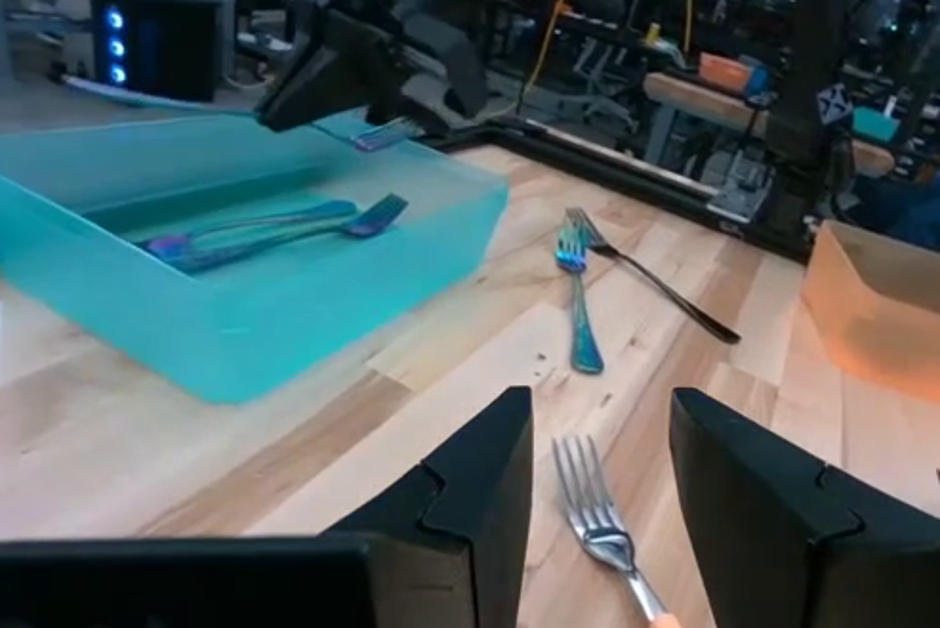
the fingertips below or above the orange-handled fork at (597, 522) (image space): above
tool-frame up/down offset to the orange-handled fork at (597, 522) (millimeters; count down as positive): +119
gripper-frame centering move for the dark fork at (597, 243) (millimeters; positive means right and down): +33, +76
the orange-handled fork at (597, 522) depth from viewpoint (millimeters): 261
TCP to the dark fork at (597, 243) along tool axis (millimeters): 431
